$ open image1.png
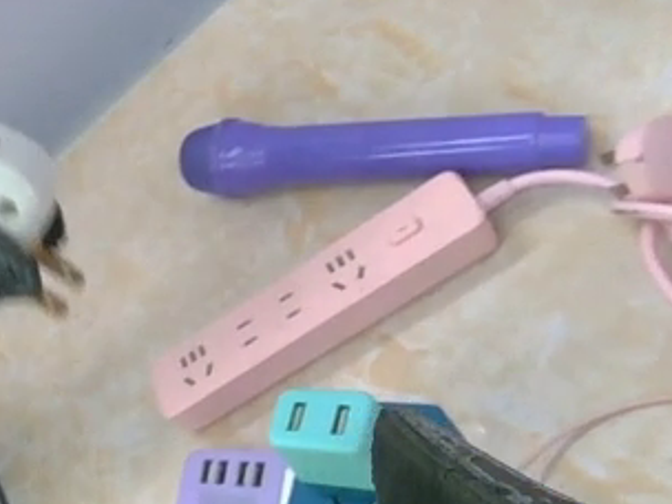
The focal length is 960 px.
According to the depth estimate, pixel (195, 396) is 52.5 cm from the camera.
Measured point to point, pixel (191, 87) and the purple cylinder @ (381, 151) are 19.9 cm apart.
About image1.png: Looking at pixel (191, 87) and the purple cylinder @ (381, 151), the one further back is pixel (191, 87).
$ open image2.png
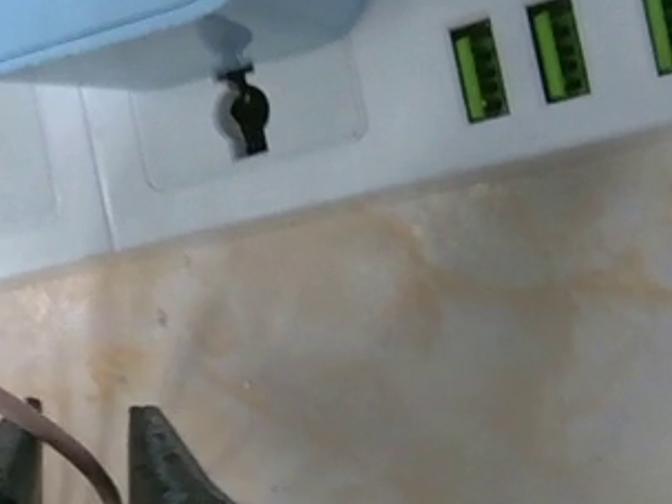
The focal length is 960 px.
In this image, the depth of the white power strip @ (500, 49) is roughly 12.9 cm.
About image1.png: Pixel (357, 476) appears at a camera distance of 36.9 cm.
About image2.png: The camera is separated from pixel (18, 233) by 15.0 cm.
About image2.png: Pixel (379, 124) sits 13.4 cm from the camera.
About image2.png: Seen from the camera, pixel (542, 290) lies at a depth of 16.0 cm.
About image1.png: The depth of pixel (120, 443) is 56.7 cm.
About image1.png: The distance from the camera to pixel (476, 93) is 58.2 cm.
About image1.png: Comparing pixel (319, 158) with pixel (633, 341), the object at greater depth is pixel (319, 158).
